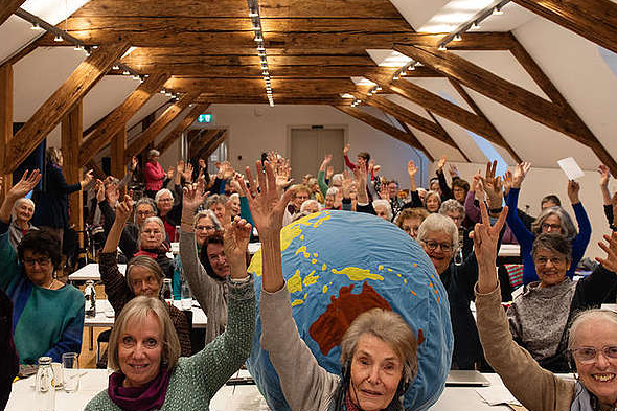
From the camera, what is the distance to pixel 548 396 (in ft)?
9.85

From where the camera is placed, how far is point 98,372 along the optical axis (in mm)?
4340

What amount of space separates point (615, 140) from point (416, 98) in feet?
17.5

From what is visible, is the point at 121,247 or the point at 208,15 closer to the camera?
the point at 121,247

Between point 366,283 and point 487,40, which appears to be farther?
point 487,40

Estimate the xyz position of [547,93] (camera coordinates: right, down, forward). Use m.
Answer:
(2.97, -1.40, 10.99)

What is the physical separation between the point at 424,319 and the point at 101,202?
7195 mm

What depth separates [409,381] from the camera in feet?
9.52

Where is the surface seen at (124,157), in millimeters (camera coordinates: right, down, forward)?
(-4313, -1130, 20281)

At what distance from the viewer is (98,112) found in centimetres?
1684

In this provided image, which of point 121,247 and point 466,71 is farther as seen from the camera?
point 466,71

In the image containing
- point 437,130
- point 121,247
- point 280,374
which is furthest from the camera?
point 437,130

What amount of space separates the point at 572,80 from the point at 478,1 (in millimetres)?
2135

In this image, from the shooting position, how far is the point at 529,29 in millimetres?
10118

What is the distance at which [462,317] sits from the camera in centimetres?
468

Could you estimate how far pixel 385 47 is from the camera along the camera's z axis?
1147 centimetres

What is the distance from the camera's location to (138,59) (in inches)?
545

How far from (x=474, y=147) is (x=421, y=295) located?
52.9 feet

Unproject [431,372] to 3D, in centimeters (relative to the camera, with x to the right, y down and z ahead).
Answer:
(46, 63, 333)

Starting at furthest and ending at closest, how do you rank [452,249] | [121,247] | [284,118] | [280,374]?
1. [284,118]
2. [121,247]
3. [452,249]
4. [280,374]

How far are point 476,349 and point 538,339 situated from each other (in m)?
0.42

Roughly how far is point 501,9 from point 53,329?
5.63 metres

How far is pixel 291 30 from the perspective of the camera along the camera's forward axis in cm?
1080
